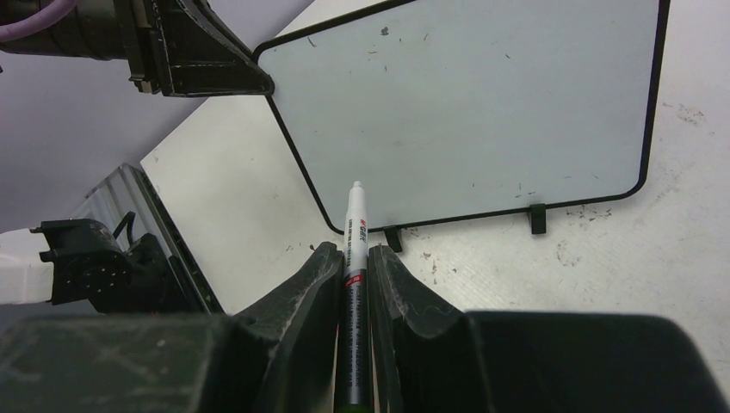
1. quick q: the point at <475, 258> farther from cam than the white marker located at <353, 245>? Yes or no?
Yes.
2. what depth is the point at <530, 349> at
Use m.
0.030 meters, roughly.
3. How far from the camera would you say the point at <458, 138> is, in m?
0.329 meters.
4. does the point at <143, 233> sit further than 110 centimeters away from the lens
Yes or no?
No.
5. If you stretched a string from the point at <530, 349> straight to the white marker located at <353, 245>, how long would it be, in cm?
Somewhere around 11.7 centimeters.
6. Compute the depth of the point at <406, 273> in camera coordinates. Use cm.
It's about 10.7 centimeters away.
